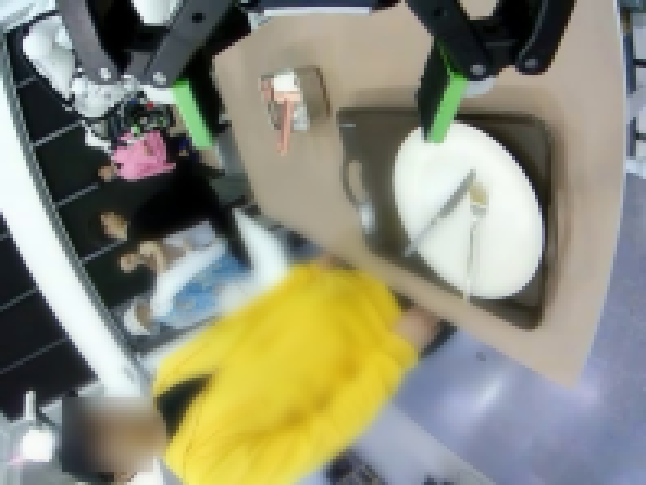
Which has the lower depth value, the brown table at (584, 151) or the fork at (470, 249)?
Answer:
The brown table.
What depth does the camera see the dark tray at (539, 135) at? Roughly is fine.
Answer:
Around 34 cm.
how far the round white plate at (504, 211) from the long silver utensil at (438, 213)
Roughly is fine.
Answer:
Around 11 cm.
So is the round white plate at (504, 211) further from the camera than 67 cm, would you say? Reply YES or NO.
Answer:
NO.
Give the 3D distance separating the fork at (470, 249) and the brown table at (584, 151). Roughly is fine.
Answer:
Around 21 cm.
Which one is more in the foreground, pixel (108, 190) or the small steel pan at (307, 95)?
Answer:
The small steel pan at (307, 95).
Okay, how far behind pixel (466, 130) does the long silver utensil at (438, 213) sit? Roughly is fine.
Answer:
Around 11 cm.
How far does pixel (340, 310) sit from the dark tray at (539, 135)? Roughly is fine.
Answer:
Around 57 cm.
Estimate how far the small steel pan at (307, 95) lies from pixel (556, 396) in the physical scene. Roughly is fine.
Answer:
Around 184 cm.
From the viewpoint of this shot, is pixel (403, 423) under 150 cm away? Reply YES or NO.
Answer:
NO.
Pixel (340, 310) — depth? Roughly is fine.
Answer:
Around 80 cm.
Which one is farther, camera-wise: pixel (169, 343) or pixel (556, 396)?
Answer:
Pixel (169, 343).
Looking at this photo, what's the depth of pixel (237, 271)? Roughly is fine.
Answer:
Around 228 cm.
